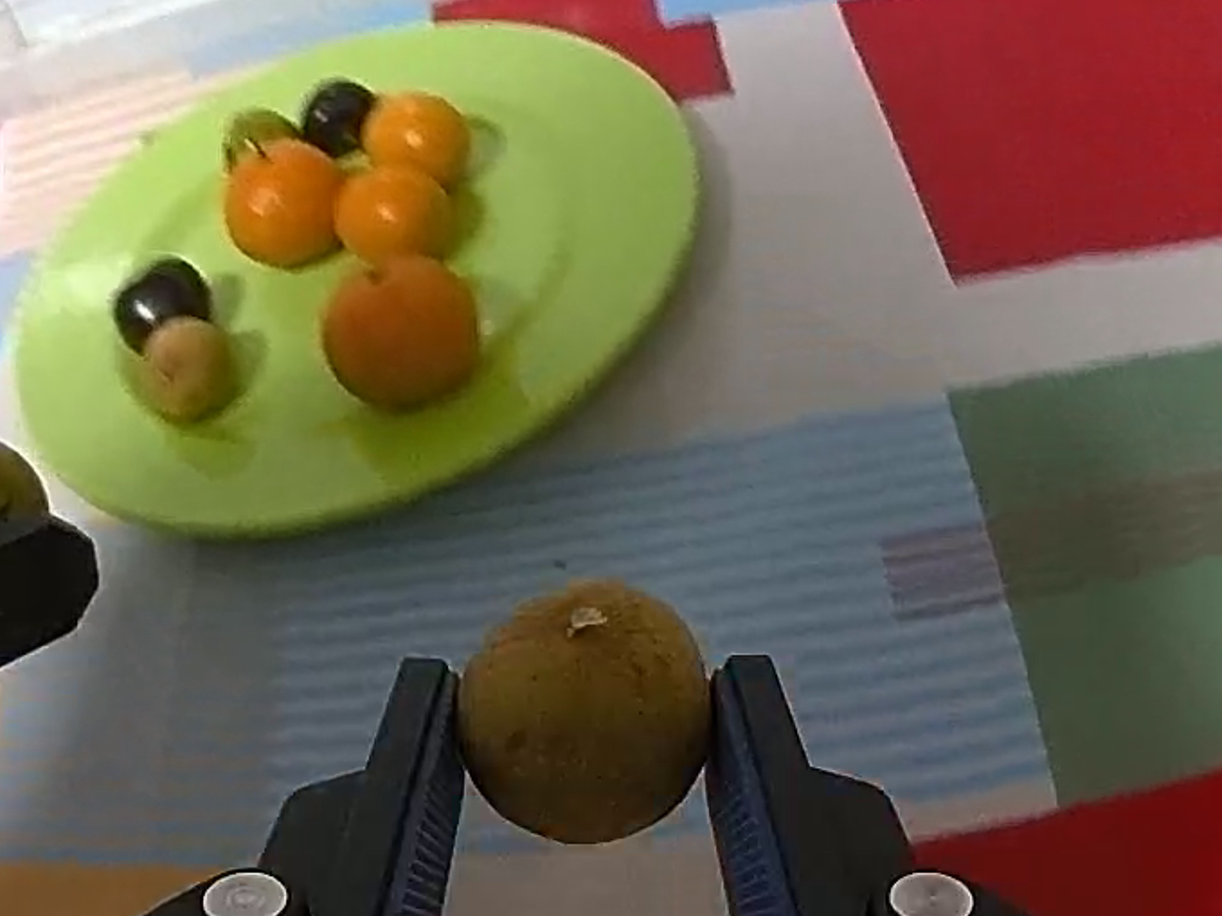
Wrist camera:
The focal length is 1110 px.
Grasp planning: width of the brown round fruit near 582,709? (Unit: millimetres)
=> 25 millimetres.
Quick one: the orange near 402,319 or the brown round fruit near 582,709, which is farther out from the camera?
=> The orange.
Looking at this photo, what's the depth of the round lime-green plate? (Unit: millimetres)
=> 328 millimetres.
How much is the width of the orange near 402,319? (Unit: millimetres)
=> 40 millimetres.
